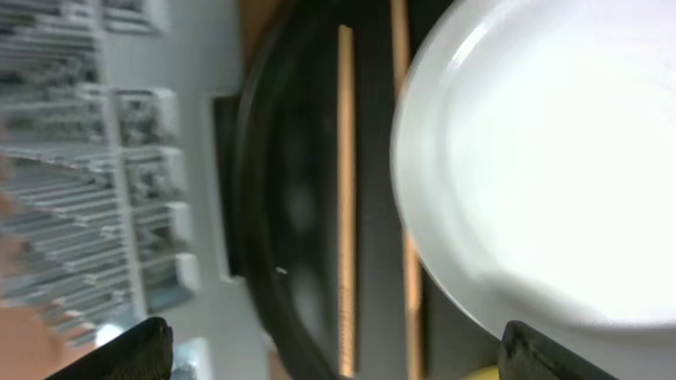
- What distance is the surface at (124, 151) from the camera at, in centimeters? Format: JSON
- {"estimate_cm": 26}
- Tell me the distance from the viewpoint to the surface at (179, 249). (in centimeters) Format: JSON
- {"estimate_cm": 30}
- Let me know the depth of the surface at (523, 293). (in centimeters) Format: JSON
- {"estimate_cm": 21}
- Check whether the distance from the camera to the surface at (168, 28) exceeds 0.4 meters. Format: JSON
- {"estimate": false}
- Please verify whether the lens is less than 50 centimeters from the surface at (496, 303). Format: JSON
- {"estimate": true}
